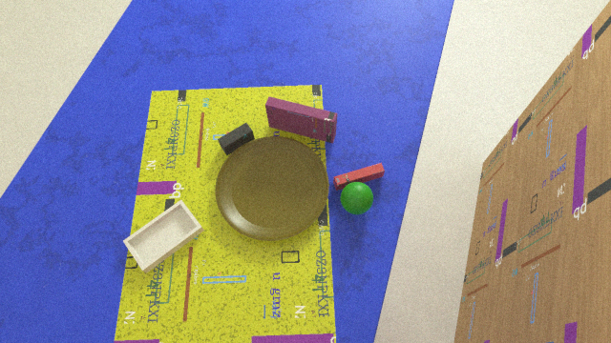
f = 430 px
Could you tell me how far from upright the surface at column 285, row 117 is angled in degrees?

0

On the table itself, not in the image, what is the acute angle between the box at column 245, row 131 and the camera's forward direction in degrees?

58

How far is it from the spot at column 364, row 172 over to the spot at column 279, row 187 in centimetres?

13.2

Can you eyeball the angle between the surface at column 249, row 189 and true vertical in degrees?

90

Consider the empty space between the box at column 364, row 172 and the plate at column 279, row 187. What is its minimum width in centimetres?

0.8

